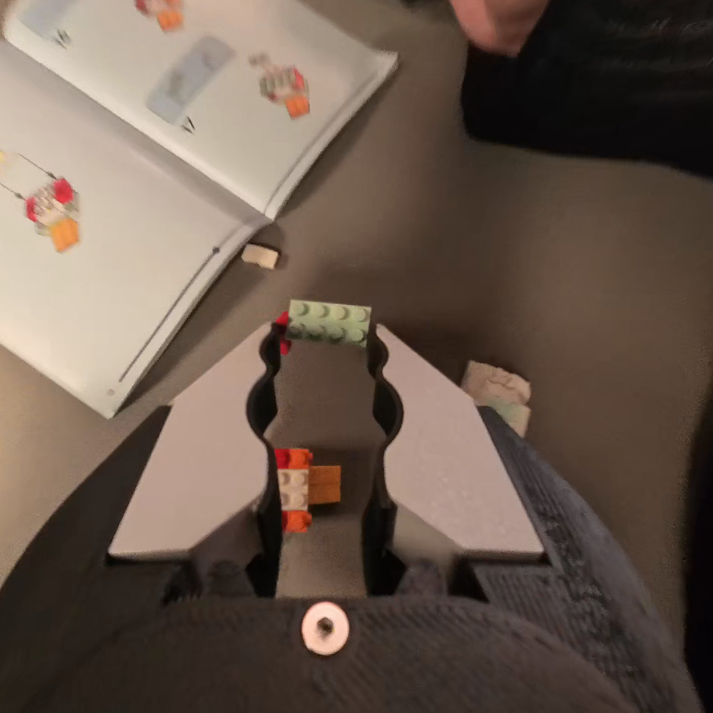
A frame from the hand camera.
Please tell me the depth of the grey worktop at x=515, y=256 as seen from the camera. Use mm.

About 219 millimeters.

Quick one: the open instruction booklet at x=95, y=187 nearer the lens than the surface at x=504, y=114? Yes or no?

Yes.

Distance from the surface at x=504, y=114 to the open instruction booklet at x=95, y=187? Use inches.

About 8.6 inches.

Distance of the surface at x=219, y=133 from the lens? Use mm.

About 196 millimeters.

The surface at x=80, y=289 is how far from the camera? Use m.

About 0.167 meters.

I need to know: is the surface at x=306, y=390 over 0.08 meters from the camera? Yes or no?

Yes.

